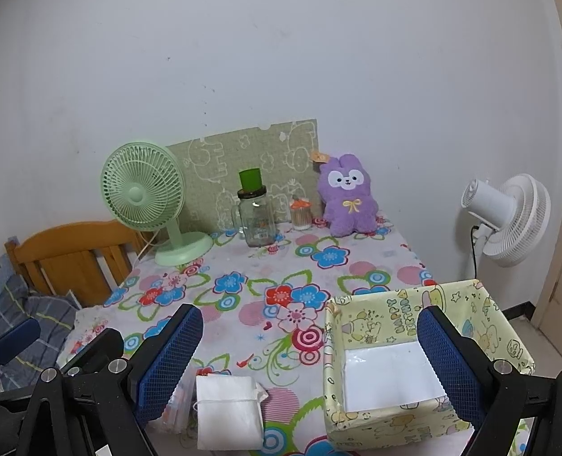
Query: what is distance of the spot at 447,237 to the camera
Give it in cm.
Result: About 81.5 centimetres.
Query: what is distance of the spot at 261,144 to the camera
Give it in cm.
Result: About 73.2 centimetres.
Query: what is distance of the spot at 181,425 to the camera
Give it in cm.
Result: About 24.1 centimetres.
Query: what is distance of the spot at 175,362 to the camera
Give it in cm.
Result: About 8.5 centimetres.
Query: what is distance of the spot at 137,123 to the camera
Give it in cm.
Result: About 70.4 centimetres.
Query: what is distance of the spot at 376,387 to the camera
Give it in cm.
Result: About 27.0 centimetres.
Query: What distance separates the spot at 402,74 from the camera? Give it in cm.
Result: About 63.0 centimetres.
